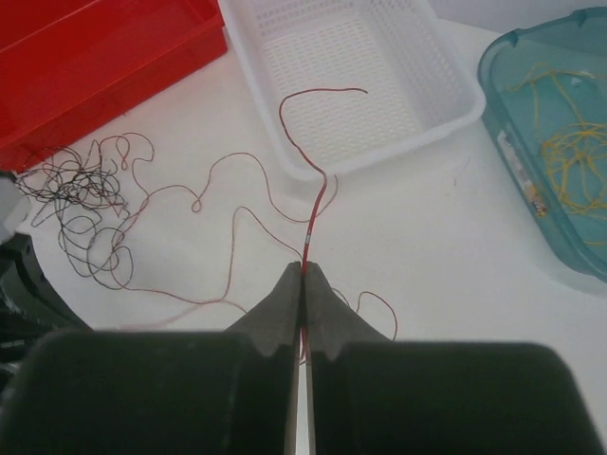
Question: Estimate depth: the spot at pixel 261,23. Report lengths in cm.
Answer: 59.1 cm.

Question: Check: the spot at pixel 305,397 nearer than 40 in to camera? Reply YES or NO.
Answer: YES.

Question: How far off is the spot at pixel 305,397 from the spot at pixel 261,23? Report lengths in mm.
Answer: 562 mm.

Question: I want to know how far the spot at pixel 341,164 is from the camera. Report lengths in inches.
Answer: 17.1 in.

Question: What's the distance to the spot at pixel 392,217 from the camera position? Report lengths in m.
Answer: 0.518 m.

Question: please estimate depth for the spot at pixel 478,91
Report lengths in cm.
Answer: 45.4 cm.

